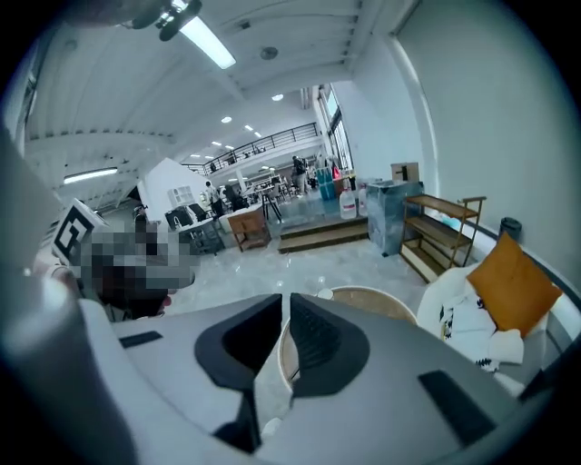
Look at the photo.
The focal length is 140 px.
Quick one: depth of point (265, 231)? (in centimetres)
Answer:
about 271.4 centimetres
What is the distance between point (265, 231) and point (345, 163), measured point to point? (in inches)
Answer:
about 163.8 inches
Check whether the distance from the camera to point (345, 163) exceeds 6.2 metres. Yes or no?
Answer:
no
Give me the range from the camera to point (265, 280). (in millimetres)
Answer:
about 1688 millimetres
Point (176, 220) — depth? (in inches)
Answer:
about 117.7 inches
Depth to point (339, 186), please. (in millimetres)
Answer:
about 3770 millimetres
